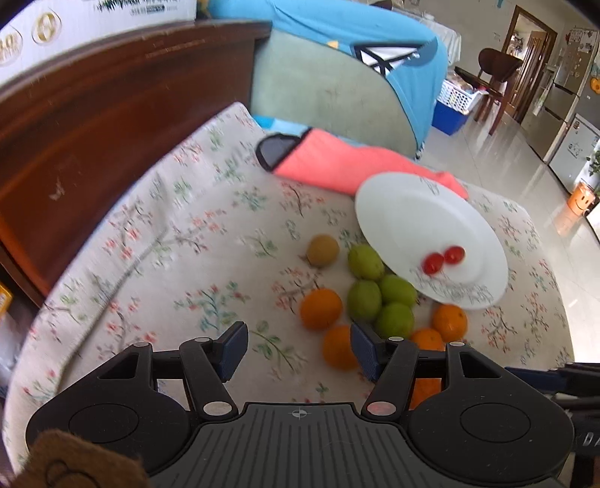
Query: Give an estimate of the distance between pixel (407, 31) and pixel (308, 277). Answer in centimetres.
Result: Close to 39.4 cm.
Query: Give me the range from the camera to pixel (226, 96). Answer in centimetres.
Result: Looks like 35.7 cm.
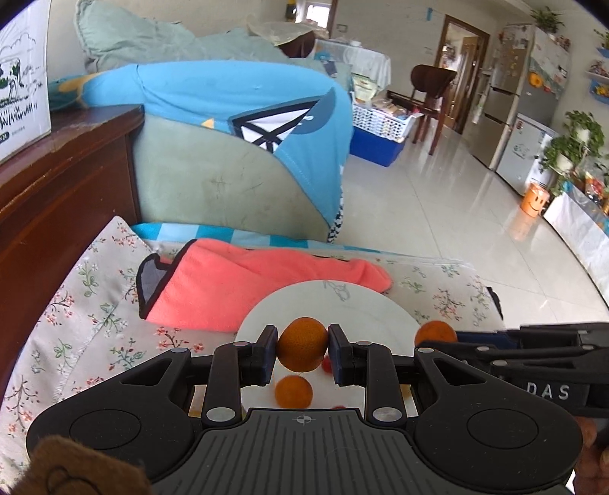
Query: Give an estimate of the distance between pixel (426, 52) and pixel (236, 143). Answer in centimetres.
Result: Close to 455.4 cm.
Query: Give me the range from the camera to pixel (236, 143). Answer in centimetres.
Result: Looks like 34.3 cm.
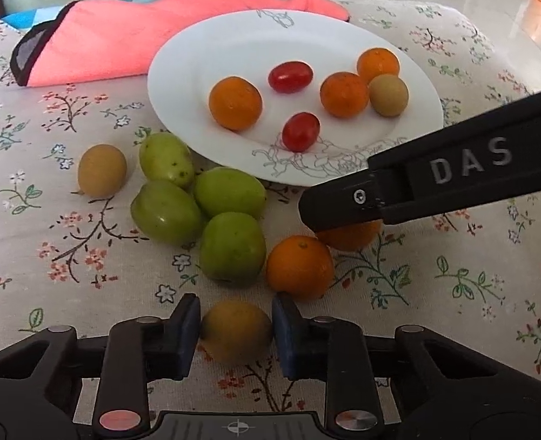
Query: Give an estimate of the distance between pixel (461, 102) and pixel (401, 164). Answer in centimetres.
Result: Close to 24.9 cm.
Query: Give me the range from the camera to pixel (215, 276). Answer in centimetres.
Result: Looks like 17.2 cm.
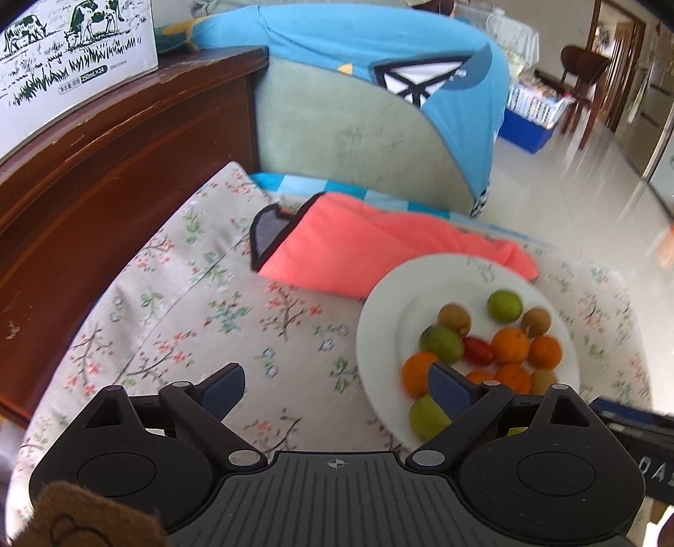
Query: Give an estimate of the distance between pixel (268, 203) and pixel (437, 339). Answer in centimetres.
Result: Close to 25.7 cm.
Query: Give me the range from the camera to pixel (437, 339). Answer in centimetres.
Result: Looks like 21.7 cm.
